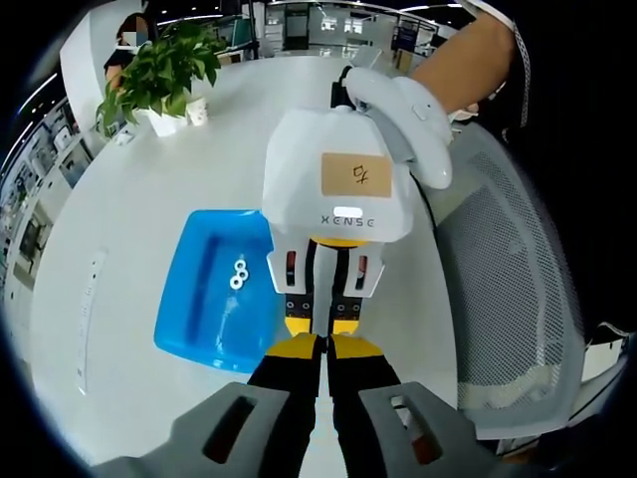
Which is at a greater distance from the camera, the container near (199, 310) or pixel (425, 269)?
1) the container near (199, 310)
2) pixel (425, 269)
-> 2
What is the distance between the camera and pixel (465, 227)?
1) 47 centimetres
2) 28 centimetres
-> 2
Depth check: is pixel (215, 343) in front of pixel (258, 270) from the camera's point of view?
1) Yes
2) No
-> 1
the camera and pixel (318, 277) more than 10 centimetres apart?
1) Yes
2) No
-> 1
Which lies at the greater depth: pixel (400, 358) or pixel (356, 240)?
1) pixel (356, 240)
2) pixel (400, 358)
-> 2
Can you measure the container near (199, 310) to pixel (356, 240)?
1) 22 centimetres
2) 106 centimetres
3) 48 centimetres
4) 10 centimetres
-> 1
